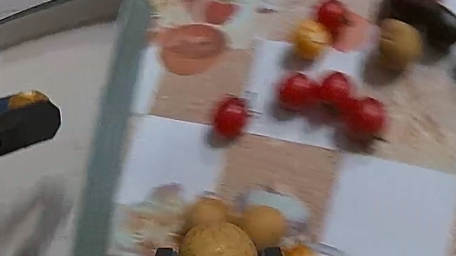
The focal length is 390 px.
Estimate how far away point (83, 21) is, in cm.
30.5
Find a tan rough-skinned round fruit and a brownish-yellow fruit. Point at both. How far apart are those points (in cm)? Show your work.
Tan rough-skinned round fruit: pixel (217, 255), depth ~ 11.2 cm
Brownish-yellow fruit: pixel (210, 209), depth ~ 19.7 cm
Offset across the image ~ 0.5 cm
Depth offset = 19.7 - 11.2 = 8.5 cm
Total distance = sqrt(offset across the image**2 + depth offset**2) = sqrt(0.5**2 + 8.5**2) = 8.5 cm
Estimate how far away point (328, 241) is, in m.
0.19
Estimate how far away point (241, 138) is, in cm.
22.4
